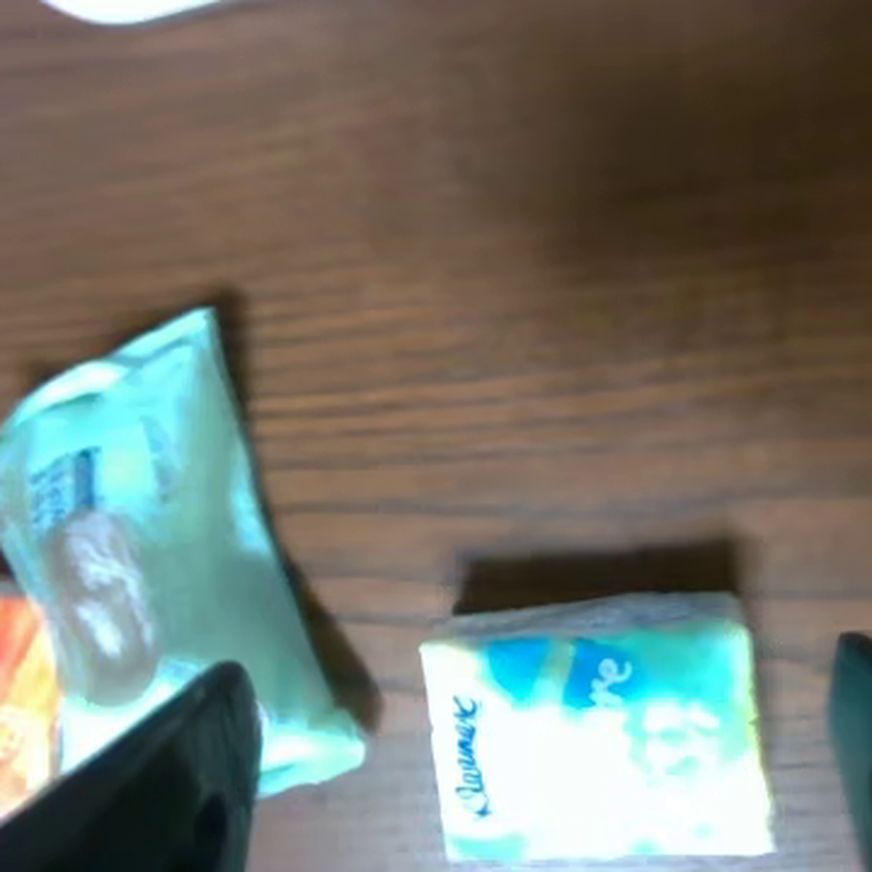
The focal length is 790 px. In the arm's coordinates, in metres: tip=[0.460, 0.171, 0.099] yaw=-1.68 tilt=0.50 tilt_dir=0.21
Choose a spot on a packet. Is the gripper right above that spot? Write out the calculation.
Packet: pixel (592, 698)
Where the gripper would land: (590, 594)
Gap right in the image ≈ 0.002 m
Gap up in the image ≈ -0.018 m
Image right, in the arm's axes = (cos(yaw), sin(yaw)) = (cos(-1.68), sin(-1.68)) = (-0.109, -0.994)
Image up, in the arm's axes = (-sin(yaw), cos(yaw)) = (0.994, -0.109)
Move = gap right * image right + gap up * image up = 0.002 * (-0.109, -0.994) + (-0.018) * (0.994, -0.109) = (-0.018, 0.000) m
Goal = tip + move = (0.460, 0.171) + (-0.018, 0.000) = (0.442, 0.171) m
Distance to move = sqrt((-0.018)^2 + 0.000^2) = 0.018 m
Lined up (within 0.02 m)? 0.018 < 0.02, so yes
